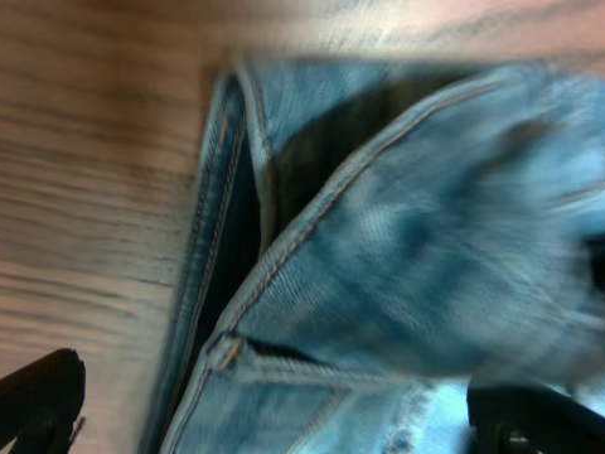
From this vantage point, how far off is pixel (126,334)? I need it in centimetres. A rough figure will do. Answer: Roughly 14 centimetres.
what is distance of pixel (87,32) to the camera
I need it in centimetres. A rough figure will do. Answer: Roughly 10 centimetres.
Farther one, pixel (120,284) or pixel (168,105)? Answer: Pixel (120,284).
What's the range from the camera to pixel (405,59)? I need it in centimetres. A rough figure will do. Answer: Roughly 11 centimetres.
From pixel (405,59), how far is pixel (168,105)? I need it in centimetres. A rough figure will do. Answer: Roughly 7 centimetres.
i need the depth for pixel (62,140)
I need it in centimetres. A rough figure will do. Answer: Roughly 11 centimetres.
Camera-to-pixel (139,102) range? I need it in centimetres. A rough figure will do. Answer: Roughly 11 centimetres.
